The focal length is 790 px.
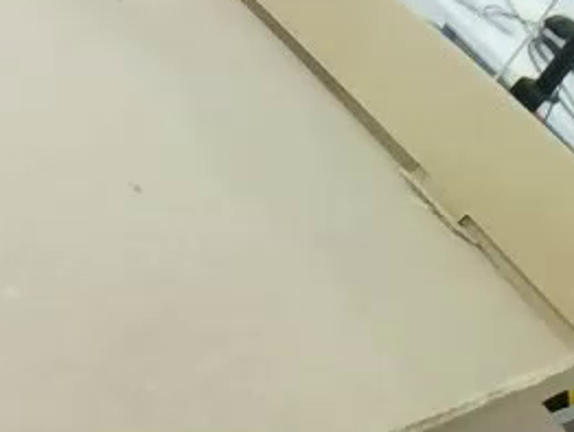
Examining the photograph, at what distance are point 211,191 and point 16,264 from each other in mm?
68

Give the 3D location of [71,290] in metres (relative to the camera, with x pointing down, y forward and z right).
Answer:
(0.012, 0.121, -0.034)

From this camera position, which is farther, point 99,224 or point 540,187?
point 540,187

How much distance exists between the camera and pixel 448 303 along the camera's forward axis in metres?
0.21

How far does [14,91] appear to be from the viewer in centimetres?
15.8

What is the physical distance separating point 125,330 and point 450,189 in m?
0.20

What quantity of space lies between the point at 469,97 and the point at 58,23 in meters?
0.17

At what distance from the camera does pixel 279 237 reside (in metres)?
0.18

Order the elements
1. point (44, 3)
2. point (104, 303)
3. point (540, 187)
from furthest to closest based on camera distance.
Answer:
point (540, 187) → point (44, 3) → point (104, 303)

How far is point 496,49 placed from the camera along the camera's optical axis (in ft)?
3.40

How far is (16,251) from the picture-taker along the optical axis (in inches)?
4.71

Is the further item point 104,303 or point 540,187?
point 540,187

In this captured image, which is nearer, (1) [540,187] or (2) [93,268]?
(2) [93,268]

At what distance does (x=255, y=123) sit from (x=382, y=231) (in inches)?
1.95

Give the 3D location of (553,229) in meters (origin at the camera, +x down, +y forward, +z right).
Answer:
(0.005, 0.279, 0.097)

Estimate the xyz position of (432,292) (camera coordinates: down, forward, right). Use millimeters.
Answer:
(21, 211, 39)

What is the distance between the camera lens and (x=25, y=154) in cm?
14.2

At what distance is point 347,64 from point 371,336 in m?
0.19

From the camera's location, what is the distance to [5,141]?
0.466 ft

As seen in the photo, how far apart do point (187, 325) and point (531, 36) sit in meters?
1.06

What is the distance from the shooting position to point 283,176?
213 mm

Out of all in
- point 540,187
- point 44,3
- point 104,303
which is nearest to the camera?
point 104,303

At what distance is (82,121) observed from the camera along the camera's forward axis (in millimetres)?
167
